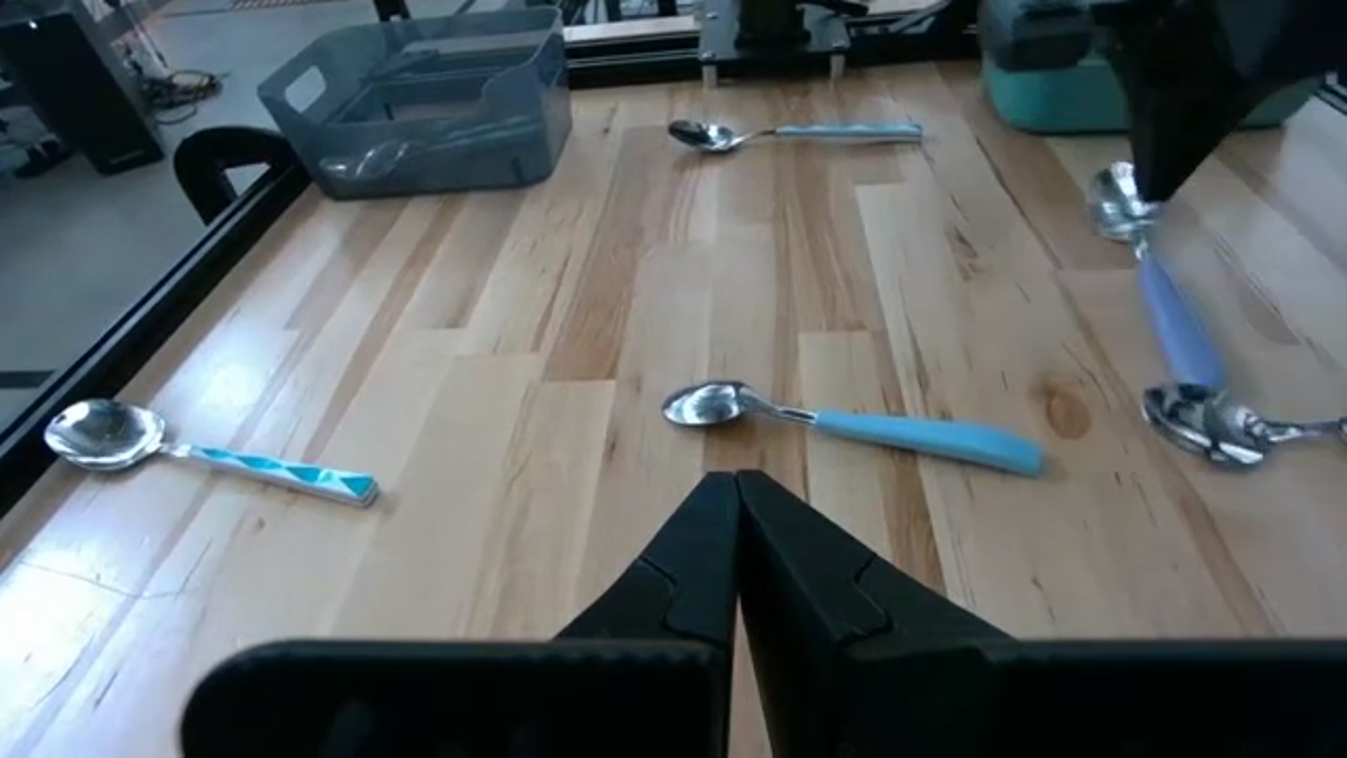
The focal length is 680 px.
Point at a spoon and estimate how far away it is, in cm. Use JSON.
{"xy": [708, 403], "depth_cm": 30.4}
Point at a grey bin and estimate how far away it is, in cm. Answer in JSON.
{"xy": [432, 127], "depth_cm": 46.2}
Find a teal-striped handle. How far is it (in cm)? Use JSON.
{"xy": [339, 485], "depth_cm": 28.8}
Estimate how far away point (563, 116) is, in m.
0.517
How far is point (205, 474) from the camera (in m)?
0.313
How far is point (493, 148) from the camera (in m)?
0.468
